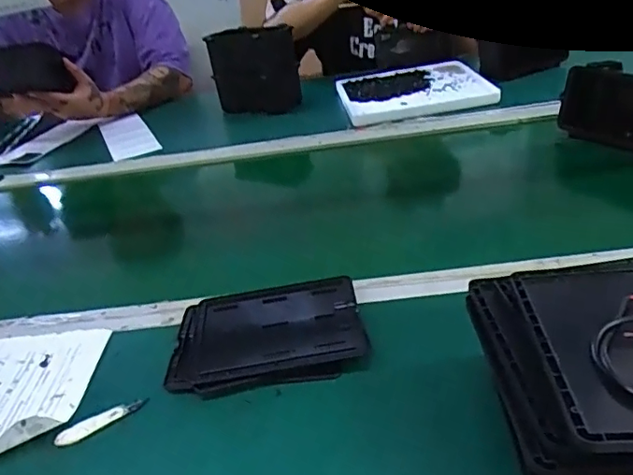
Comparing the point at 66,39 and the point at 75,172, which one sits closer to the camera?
the point at 75,172

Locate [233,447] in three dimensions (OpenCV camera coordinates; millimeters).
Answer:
(-69, 175, 454)

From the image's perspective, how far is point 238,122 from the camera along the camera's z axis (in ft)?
4.044

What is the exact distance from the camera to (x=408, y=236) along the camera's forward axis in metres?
1.746

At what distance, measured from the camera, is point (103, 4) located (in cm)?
145.6

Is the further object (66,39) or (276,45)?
(66,39)

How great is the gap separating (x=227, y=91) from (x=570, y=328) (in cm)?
100.6

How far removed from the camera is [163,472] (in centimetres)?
44.1

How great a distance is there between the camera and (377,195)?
1.691 metres

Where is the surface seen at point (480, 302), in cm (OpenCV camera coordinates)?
(12.1, 4.8, 40.4)

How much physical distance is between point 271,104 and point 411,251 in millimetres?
784

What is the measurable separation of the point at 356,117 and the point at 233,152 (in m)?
0.249

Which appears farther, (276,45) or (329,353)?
(276,45)

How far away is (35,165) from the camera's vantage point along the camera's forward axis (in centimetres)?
115.9

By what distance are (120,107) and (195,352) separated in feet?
3.130

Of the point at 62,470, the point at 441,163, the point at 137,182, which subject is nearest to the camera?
the point at 62,470

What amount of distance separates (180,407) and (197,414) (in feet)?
0.068

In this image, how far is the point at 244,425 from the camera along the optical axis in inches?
18.29

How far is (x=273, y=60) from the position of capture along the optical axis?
44.90 inches

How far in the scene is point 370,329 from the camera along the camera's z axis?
0.519 meters

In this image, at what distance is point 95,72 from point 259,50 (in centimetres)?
64.6

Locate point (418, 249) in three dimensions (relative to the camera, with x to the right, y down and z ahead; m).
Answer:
(0.329, 0.038, 1.761)

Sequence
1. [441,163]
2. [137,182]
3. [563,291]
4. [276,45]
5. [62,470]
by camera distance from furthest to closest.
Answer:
[441,163] > [137,182] > [276,45] > [62,470] > [563,291]
